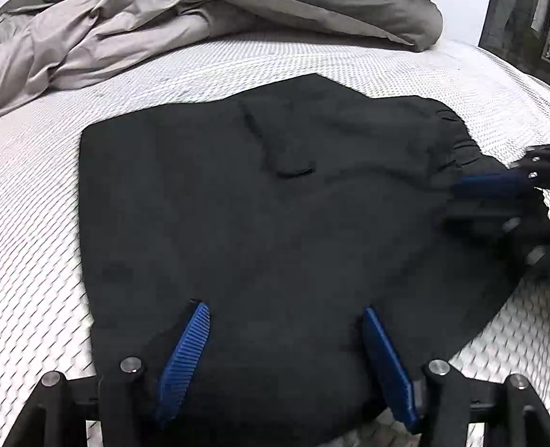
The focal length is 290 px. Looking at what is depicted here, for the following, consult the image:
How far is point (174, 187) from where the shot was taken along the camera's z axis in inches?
7.46

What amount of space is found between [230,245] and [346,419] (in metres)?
0.105

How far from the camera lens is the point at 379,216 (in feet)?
0.572

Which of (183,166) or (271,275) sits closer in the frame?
(271,275)

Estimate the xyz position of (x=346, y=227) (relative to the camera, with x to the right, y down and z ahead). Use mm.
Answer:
(41, 2, 168)

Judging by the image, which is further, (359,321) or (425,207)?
(425,207)

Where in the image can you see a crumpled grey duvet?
(150, 27)

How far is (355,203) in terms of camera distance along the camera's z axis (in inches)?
7.12

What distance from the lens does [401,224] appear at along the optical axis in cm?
17.1

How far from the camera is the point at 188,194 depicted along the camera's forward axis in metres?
0.185

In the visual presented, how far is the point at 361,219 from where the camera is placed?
0.567 ft

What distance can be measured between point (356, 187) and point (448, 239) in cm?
7.1

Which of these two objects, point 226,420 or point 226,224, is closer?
point 226,420

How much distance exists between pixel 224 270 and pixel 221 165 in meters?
0.088

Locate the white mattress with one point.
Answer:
(7, 266)

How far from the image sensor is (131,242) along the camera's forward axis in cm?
15.7

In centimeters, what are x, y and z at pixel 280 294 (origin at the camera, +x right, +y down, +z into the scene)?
(0.2, 3.4, 13.8)

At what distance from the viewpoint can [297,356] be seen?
4.61 inches
